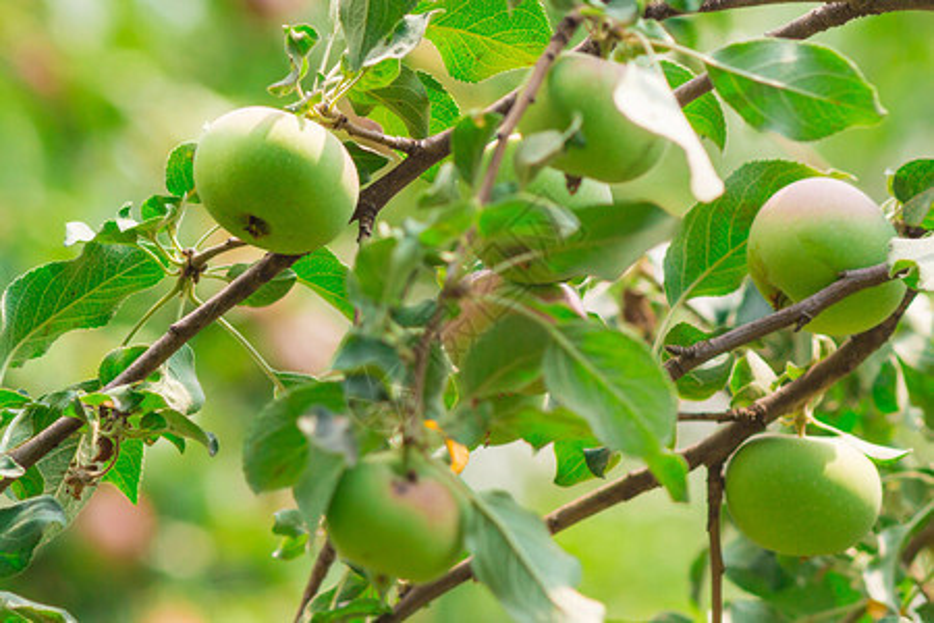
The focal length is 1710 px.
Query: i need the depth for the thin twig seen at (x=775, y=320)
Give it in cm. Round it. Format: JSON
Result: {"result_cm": 60}
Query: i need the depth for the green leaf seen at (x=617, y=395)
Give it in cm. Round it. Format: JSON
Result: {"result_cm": 48}
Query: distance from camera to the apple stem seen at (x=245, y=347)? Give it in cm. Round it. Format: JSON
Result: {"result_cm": 68}
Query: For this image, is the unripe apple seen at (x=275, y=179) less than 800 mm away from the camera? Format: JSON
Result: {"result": true}
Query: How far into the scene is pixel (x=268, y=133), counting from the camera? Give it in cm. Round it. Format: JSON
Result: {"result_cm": 58}
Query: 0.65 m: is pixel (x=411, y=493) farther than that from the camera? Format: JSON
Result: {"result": false}
